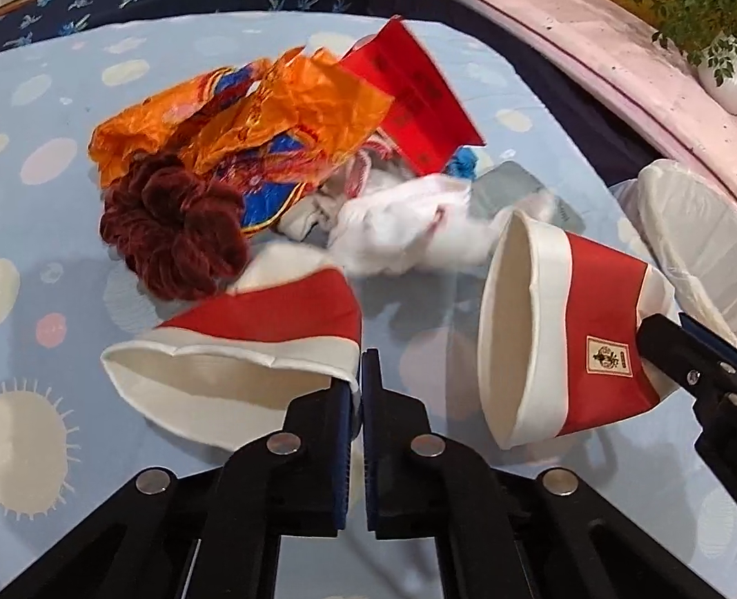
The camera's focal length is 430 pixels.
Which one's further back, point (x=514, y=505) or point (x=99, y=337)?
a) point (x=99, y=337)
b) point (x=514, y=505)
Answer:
a
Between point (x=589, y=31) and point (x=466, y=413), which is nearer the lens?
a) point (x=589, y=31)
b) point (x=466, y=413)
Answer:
b
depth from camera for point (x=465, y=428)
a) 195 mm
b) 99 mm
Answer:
a
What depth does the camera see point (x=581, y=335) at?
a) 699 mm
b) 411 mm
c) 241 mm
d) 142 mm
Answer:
d
